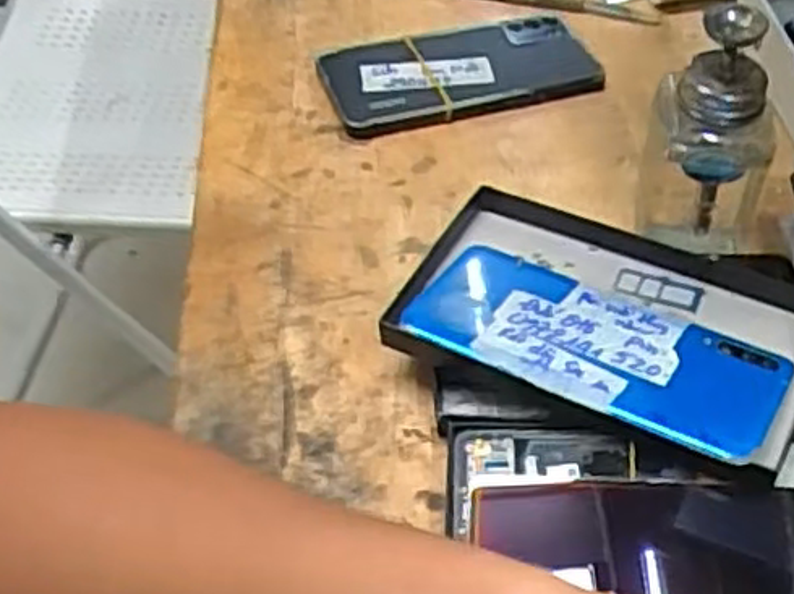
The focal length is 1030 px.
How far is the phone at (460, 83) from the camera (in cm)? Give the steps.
Edge pixels: (328, 102), (589, 51)
Actual size across the view ≈ 15.6 cm
Size in pixels = √((589 − 328)² + (102 − 51)²) = 266 px
Depth = focal length × actual size ÷ size in pixels = 1030 × 15.6 ÷ 266 = 60.4 cm
